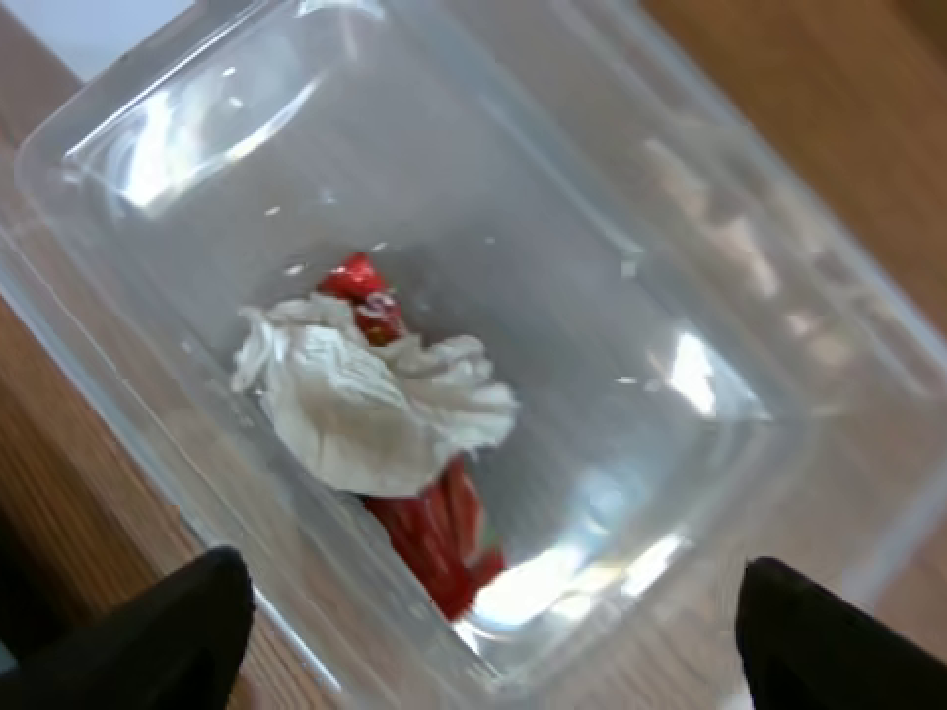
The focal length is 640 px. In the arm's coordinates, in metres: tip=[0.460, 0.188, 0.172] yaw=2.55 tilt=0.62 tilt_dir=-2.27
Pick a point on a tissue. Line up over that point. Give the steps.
Tissue: pixel (365, 403)
Going straight down, the gripper lands at: (463, 508)
Gap right in the picture ≈ -0.035 m
Gap up in the picture ≈ 0.037 m
Picture right, in the arm's axes = (cos(yaw), sin(yaw)) = (cos(2.55), sin(2.55)) = (-0.830, 0.558)
Picture up, in the arm's axes = (-sin(yaw), cos(yaw)) = (-0.558, -0.830)
Move = gap right · picture right + gap up · picture up = -0.035 · (-0.830, 0.558) + 0.037 · (-0.558, -0.830) = (0.008, -0.050) m
Target = tip + move = (0.460, 0.188) + (0.008, -0.050) = (0.468, 0.138) m
Length of the move = √(0.008² + (-0.050)²) = 0.051 m
Lined up already (within 0.02 m)? 0.051 ≥ 0.02, so no
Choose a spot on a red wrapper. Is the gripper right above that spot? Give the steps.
Red wrapper: pixel (437, 543)
Going straight down, the gripper lands at: (463, 508)
Gap right in the picture ≈ -0.009 m
Gap up in the picture ≈ -0.012 m
Picture right, in the arm's axes = (cos(yaw), sin(yaw)) = (cos(2.55), sin(2.55)) = (-0.830, 0.558)
Picture up, in the arm's axes = (-sin(yaw), cos(yaw)) = (-0.558, -0.830)
Move = gap right · picture right + gap up · picture up = -0.009 · (-0.830, 0.558) + (-0.012) · (-0.558, -0.830) = (0.014, 0.005) m
Target = tip + move = (0.460, 0.188) + (0.014, 0.005) = (0.474, 0.193) m
Length of the move = √(0.014² + 0.005²) = 0.015 m
Lined up (within 0.02 m)? 0.015 < 0.02, so yes
